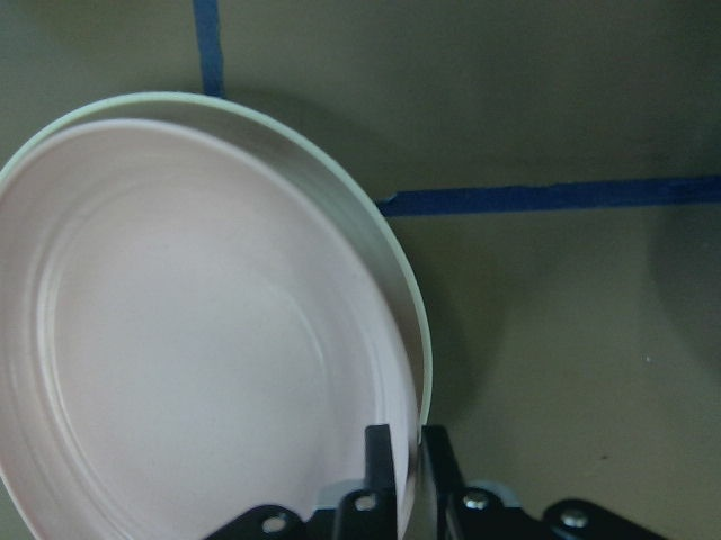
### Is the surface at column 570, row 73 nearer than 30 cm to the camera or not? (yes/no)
yes

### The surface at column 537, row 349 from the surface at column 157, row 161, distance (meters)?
0.170 m

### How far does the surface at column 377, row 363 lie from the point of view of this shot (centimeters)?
19.0 cm

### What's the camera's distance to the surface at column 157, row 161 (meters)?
0.183 m

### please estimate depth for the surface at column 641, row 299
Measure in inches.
8.4 in

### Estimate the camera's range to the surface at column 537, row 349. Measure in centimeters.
22.5 cm

